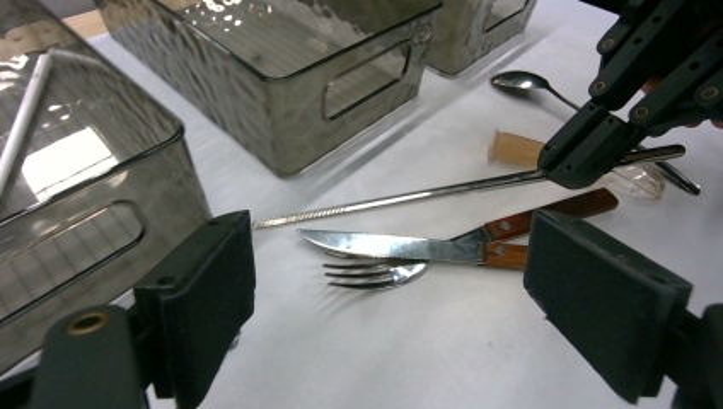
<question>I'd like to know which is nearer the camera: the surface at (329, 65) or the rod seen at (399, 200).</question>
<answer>The surface at (329, 65).</answer>
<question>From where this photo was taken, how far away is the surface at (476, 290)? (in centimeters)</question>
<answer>20.7 cm.</answer>
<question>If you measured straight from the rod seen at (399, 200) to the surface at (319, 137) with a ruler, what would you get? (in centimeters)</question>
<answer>6.7 cm.</answer>
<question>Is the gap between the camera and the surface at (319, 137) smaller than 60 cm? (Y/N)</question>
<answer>Y.</answer>
